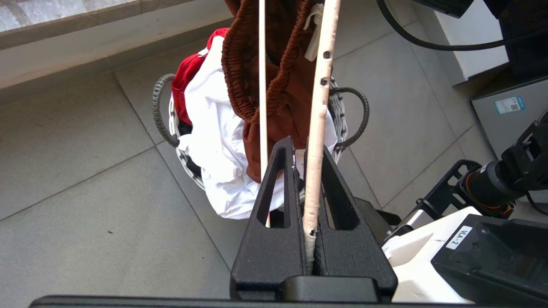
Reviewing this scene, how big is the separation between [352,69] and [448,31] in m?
0.572

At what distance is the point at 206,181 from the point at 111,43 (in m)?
0.461

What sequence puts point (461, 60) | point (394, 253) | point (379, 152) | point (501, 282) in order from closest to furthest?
point (501, 282)
point (394, 253)
point (379, 152)
point (461, 60)

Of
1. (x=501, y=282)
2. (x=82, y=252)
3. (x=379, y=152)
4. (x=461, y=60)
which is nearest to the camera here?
(x=501, y=282)

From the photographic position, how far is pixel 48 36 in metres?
0.513

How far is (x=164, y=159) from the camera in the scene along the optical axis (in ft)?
2.618

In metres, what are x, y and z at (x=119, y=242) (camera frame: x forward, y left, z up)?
(0.726, 0.404, -0.222)

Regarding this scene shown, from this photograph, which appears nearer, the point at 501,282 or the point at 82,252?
the point at 501,282

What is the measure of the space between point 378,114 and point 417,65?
37.4cm

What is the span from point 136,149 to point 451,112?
1.406 m

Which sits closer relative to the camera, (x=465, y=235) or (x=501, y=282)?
(x=501, y=282)

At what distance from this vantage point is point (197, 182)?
0.506 metres

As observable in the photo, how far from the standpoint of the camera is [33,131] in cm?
67.8

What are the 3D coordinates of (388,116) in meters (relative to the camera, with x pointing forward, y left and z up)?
(1.183, -0.482, 0.174)

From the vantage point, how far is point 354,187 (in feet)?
3.496

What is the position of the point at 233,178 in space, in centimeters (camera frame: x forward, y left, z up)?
(48.1, 7.0, -3.5)

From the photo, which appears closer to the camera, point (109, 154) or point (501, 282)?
point (501, 282)

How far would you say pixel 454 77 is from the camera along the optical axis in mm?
1360

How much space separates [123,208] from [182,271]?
23.9 cm

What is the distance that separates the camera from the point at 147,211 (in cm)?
76.2

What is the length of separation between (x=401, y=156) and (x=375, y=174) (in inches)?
6.72

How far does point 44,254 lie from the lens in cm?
66.1

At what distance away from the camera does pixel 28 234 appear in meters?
0.654
